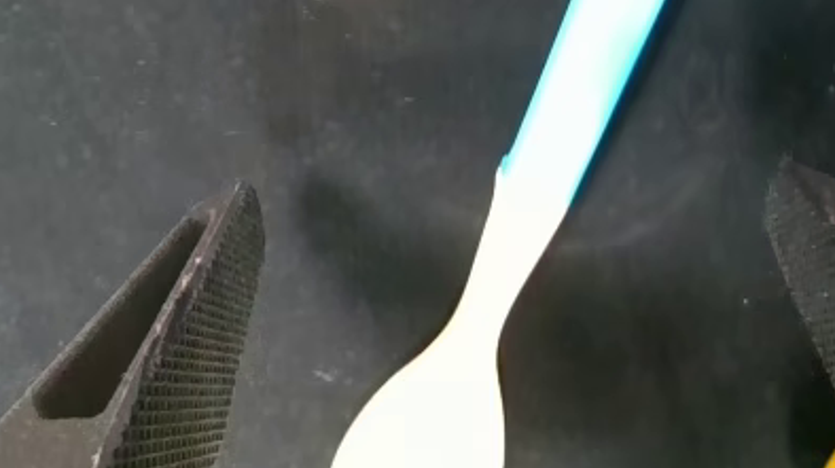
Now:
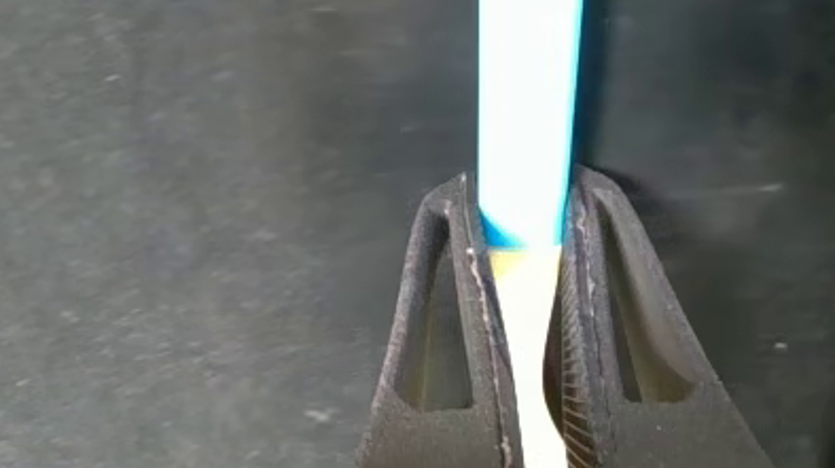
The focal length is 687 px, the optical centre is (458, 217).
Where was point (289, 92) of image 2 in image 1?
[295, 74]
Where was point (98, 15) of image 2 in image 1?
[128, 10]
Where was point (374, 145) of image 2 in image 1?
[370, 120]
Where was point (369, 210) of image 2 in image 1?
[368, 180]
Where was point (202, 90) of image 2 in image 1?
[219, 74]
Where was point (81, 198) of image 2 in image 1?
[113, 173]
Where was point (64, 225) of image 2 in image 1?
[98, 198]
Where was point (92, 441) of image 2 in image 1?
hidden
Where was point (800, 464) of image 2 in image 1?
[769, 415]
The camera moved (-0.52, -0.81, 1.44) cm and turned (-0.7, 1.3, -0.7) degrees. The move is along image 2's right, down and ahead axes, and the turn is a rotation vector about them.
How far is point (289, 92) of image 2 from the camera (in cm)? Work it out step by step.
In image 1: (295, 74)
Lens distortion: small
Corrected for the turn = (295, 74) rotated by (0.7, -1.3, 0.7) degrees = (280, 62)
Parallax in y = 62 - 92 = -30 px
Pixels from centre = 62 - 217 = -155 px
Depth = (focal length * move down - pixels from centre * move ahead) / parallax = (687 * (-0.81) - (-155) * 1.44) / (-30) = (-556.47 - (-223.2)) / (-30) = -333.27 / (-30) = 11.1 cm
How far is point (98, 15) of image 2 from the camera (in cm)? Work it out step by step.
In image 1: (128, 10)
Lens distortion: small
Corrected for the turn = (128, 10) rotated by (0.7, -1.3, 0.7) degrees = (110, -6)
Parallax in y = -6 - 15 = -21 px
Pixels from centre = -6 - 217 = -223 px
Depth = (focal length * move down - pixels from centre * move ahead) / parallax = (687 * (-0.81) - (-223) * 1.44) / (-21) = (-556.47 - (-321.12)) / (-21) = -235.35 / (-21) = 11.2 cm
